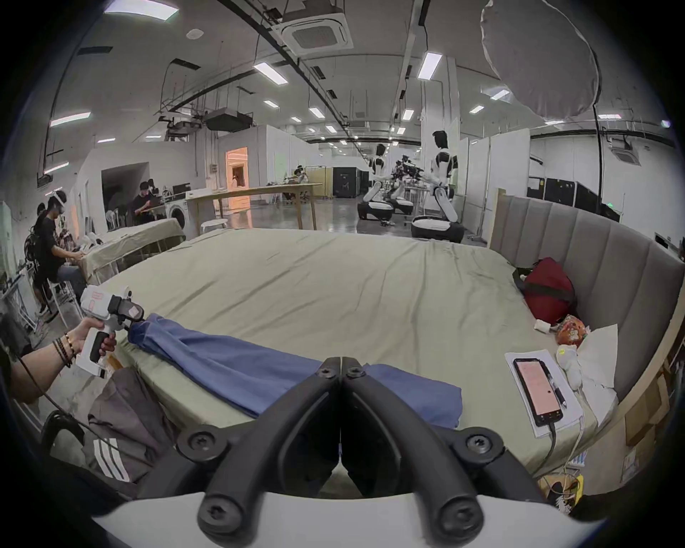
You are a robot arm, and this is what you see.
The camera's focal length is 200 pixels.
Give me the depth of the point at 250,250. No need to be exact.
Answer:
89cm
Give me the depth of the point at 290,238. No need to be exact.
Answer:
107cm
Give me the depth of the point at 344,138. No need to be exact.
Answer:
668cm
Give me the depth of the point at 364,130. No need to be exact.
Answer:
678cm
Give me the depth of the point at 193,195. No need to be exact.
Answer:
212cm
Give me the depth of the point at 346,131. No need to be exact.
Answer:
664cm
